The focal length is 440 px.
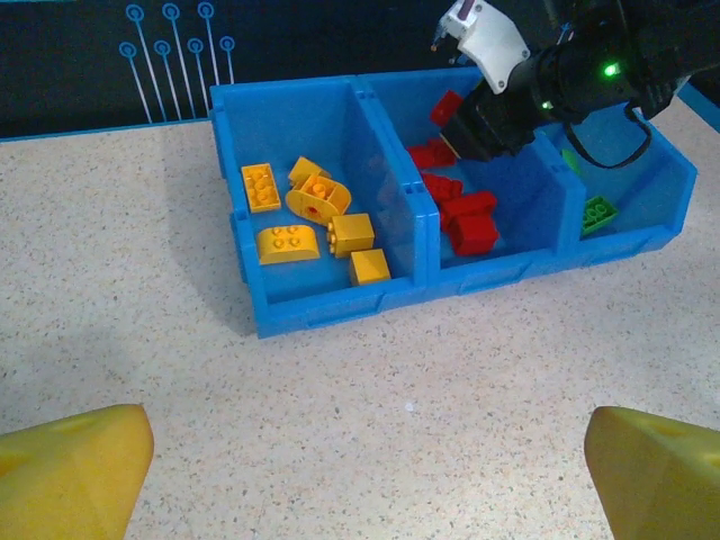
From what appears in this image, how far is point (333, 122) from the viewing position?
477 millimetres

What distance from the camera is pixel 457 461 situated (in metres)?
0.36

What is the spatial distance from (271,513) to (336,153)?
37.0cm

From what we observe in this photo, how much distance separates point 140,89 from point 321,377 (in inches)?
16.52

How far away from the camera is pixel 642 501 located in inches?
2.96

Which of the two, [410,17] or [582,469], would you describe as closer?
[582,469]

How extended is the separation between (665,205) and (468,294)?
0.24 metres

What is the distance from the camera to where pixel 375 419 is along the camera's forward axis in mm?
375

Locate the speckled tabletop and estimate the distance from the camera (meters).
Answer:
(336, 406), 0.378 meters

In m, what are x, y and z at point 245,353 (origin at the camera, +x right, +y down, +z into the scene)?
(-0.103, 0.076, 0.395)

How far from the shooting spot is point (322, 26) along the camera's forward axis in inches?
21.41

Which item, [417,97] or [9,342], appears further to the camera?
[417,97]

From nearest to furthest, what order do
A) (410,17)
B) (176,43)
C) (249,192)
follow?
(249,192), (176,43), (410,17)

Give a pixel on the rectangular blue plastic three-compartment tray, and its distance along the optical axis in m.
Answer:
(336, 306), 0.374 m

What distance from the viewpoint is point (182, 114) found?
1.886ft

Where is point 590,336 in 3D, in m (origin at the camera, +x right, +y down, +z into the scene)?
(0.236, 0.069, 0.447)

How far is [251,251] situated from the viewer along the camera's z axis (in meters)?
0.33

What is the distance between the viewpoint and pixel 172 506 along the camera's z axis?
32.2cm

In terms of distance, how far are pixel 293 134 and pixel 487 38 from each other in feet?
0.71
